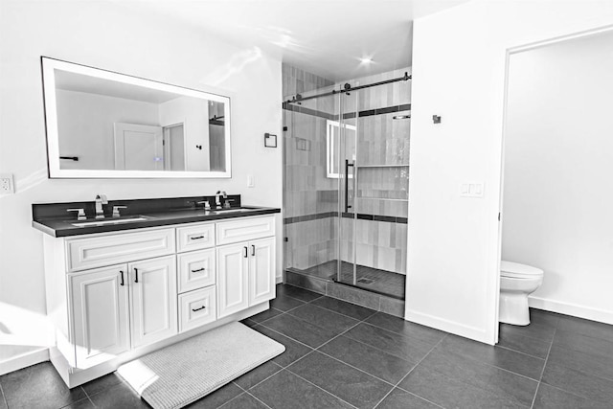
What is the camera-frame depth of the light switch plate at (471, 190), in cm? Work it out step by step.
Edges: (460, 189), (483, 190)
True size parallel to the image plane ≈ 16.5 cm
Apparent size = √((483 − 460)² + (190 − 189)²) = 23 px
Focal length ≈ 340 px
Depth = focal length × true size / apparent size = 340 × 16.5 / 23 = 243.9 cm
